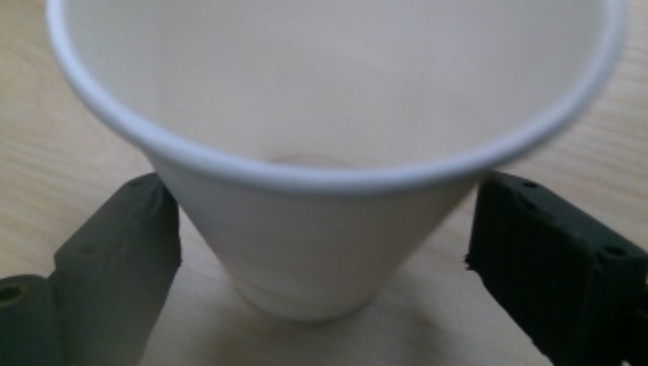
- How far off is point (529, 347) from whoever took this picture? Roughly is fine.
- That's 12 cm.
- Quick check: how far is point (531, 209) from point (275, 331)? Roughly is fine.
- About 7 cm, straight-line.
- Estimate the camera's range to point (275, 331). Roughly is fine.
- It's about 12 cm away.
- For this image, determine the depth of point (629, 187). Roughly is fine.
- Roughly 15 cm.
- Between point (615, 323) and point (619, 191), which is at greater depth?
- Point (619, 191), it's more distant.
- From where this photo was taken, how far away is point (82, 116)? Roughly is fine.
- That's 16 cm.
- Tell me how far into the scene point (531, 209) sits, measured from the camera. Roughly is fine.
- 8 cm from the camera.
